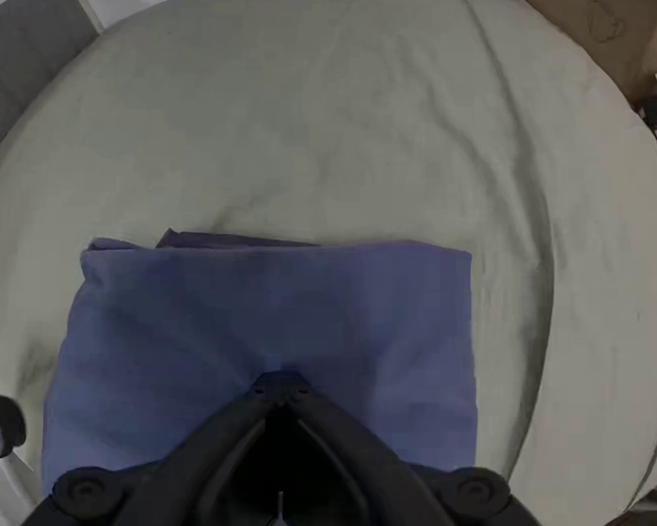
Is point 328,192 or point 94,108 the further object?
point 94,108

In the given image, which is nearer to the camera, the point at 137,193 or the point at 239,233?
the point at 239,233

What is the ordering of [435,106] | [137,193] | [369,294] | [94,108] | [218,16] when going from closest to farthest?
[369,294]
[137,193]
[435,106]
[94,108]
[218,16]

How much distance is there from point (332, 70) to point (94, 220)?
27.1 cm

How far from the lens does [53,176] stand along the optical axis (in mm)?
218

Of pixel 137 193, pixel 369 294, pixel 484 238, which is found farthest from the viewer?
pixel 137 193

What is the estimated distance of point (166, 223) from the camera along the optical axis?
180 mm

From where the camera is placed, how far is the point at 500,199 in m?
0.178

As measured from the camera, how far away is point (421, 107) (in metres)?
0.217

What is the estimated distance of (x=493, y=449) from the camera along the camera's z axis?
0.399 ft

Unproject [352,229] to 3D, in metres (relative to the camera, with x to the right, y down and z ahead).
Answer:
(0.015, -0.020, 0.173)

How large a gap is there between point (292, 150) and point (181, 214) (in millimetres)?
96

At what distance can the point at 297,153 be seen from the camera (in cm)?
19.9

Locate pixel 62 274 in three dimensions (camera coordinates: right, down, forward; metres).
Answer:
(-0.226, 0.012, 0.167)

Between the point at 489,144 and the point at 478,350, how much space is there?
162mm

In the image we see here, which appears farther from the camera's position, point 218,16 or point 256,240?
point 218,16

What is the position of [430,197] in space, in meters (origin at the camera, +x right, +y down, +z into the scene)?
(0.070, -0.043, 0.180)

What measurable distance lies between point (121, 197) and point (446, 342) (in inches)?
10.48

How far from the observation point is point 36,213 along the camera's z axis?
19.7 cm

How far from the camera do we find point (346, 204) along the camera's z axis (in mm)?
180

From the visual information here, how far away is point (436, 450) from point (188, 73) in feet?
1.403

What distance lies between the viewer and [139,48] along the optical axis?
0.347 meters

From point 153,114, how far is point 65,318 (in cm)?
22.8
